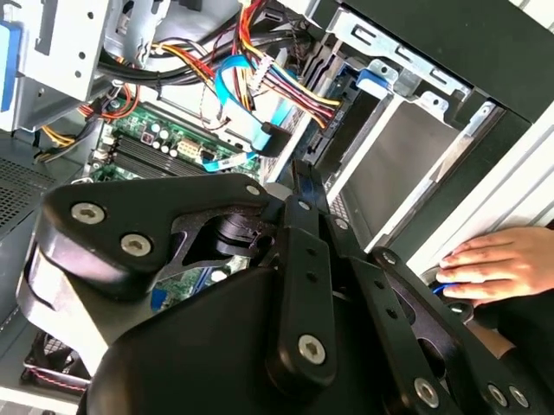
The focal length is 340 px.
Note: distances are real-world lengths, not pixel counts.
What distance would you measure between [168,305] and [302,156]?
33.5 centimetres

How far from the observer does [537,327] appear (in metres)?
0.552

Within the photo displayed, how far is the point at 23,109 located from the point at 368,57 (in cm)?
19.5

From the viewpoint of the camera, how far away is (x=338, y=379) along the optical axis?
2.73 inches

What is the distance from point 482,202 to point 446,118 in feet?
0.882

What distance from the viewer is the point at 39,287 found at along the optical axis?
74 mm

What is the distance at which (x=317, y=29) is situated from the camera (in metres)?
0.276

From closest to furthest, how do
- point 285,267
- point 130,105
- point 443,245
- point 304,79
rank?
1. point 285,267
2. point 304,79
3. point 130,105
4. point 443,245

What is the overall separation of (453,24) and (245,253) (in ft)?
0.467

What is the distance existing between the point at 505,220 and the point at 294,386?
17.96 inches

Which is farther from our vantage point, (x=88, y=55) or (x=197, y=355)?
(x=88, y=55)

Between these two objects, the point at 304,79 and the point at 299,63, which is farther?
the point at 299,63

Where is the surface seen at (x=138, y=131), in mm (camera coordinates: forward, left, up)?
(340, 137, 74)

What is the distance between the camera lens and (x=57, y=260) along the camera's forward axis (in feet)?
0.224

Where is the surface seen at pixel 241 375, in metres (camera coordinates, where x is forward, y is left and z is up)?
(0.061, 0.006, -0.030)

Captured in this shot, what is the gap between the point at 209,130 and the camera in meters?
0.349

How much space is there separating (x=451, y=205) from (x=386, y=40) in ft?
0.342

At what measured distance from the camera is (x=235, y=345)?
0.066 m

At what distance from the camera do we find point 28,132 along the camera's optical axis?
0.347 m

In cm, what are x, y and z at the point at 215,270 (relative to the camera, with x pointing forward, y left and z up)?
(43.0, 7.6, -8.1)

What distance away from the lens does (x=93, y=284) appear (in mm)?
69

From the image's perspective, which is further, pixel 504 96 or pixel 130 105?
pixel 130 105

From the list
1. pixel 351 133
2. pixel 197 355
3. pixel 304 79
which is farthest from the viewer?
pixel 304 79
